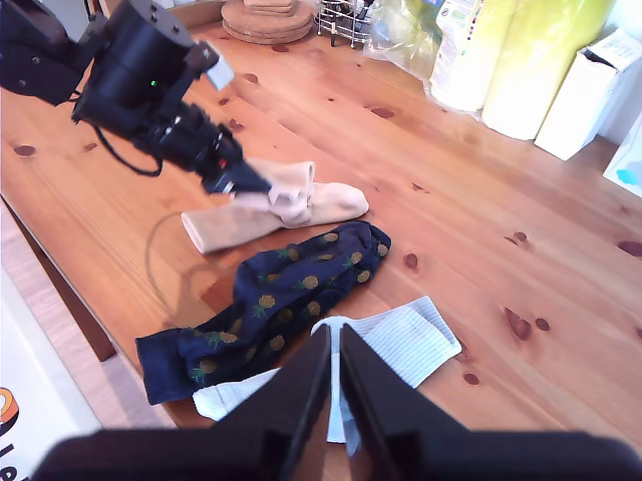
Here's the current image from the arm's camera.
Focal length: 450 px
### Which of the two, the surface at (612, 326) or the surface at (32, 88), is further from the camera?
The surface at (612, 326), by depth.

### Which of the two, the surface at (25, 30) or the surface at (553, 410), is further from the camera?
The surface at (553, 410), by depth.

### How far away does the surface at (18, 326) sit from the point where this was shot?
Roughly 0.42 metres from the viewpoint.

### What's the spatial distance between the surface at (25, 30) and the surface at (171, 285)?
Roughly 0.26 metres in a straight line.

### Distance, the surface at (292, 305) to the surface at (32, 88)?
Roughly 0.28 metres in a straight line.

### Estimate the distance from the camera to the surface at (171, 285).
It's about 0.48 metres away.

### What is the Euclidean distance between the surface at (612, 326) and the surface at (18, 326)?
They're about 0.59 metres apart.

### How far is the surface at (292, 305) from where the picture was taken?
Around 0.44 metres.

